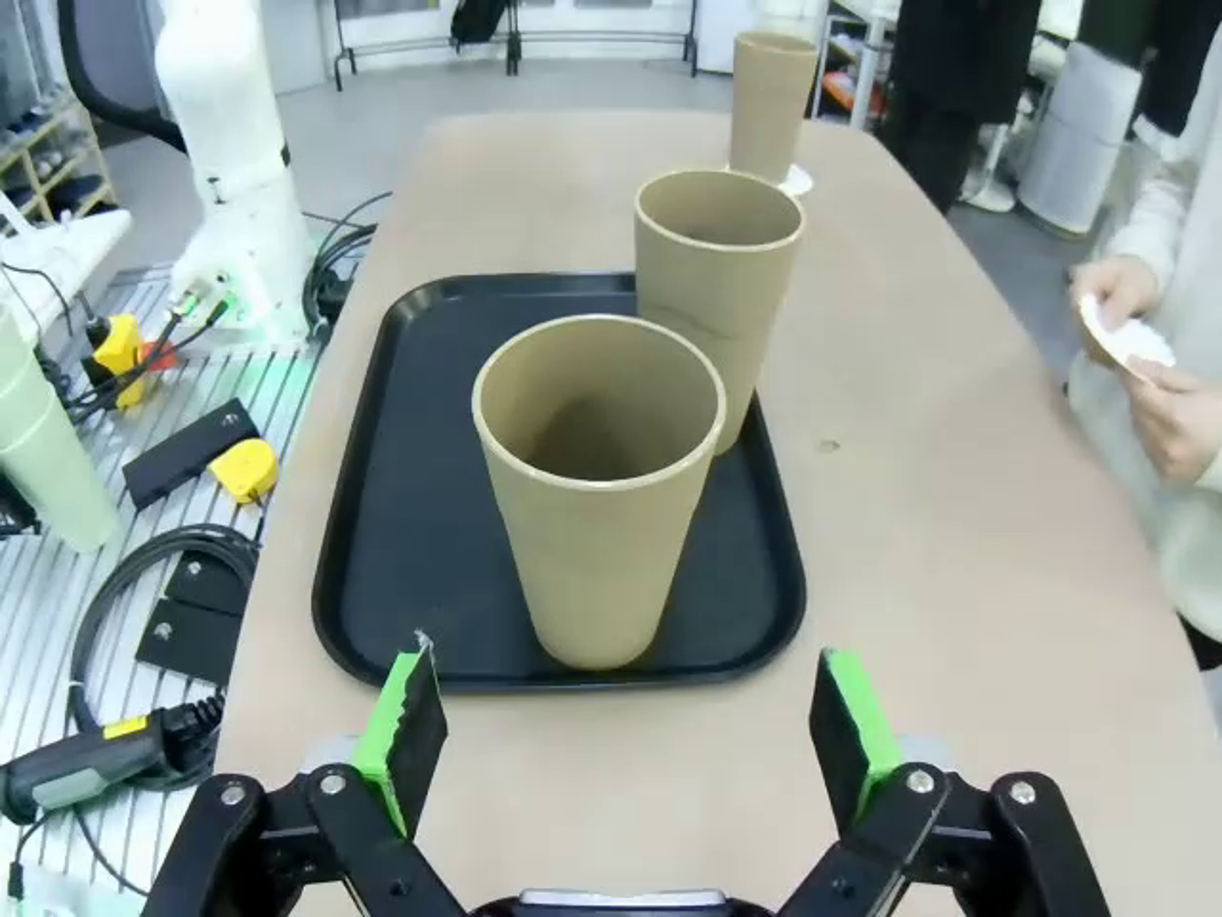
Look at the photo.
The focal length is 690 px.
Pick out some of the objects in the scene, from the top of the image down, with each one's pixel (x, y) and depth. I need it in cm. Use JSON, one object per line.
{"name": "beige plastic cup", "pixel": [774, 73], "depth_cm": 57.2}
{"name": "white trash bin", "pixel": [1066, 180], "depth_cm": 225.2}
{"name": "white saucer", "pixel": [797, 182], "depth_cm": 69.0}
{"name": "beige plastic cup", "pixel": [715, 249], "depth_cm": 29.6}
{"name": "white saucer", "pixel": [1135, 339], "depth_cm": 41.0}
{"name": "yellow plastic part", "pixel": [121, 352], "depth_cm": 61.3}
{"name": "beige plastic cup", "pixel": [598, 434], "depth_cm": 30.0}
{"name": "yellow plastic part", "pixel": [249, 470], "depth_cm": 57.3}
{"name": "black tray", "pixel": [415, 539], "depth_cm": 38.3}
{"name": "yellow plastic part", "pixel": [128, 726], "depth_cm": 38.9}
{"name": "black handheld tool", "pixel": [63, 772], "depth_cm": 35.5}

